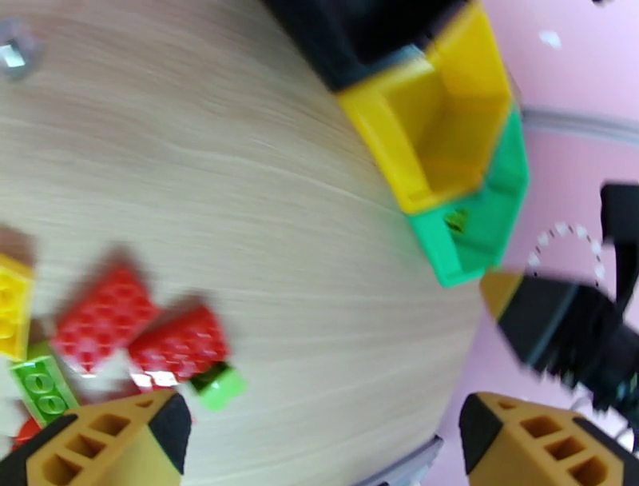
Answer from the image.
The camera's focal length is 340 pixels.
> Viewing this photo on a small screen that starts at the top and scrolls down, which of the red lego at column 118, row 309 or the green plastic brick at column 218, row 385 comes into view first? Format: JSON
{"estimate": "the red lego"}
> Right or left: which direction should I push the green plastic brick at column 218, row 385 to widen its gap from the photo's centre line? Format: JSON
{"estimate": "left"}
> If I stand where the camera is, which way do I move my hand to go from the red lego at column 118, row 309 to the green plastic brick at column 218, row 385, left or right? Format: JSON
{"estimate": "right"}
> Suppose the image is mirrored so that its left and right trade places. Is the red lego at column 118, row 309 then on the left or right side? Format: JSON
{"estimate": "right"}
